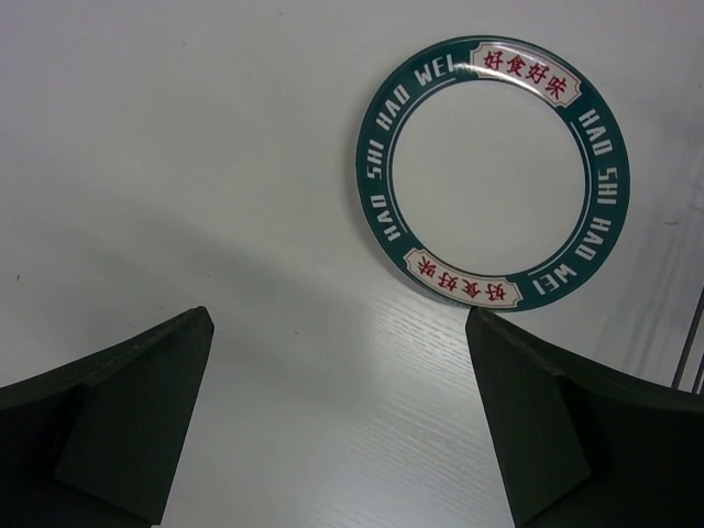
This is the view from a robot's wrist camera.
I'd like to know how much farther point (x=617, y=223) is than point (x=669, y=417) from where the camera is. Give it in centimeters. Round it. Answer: about 22 centimetres
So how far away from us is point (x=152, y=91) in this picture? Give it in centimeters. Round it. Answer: about 27 centimetres
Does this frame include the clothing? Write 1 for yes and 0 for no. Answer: 0
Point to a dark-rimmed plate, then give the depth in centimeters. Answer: (x=492, y=173), 28 centimetres
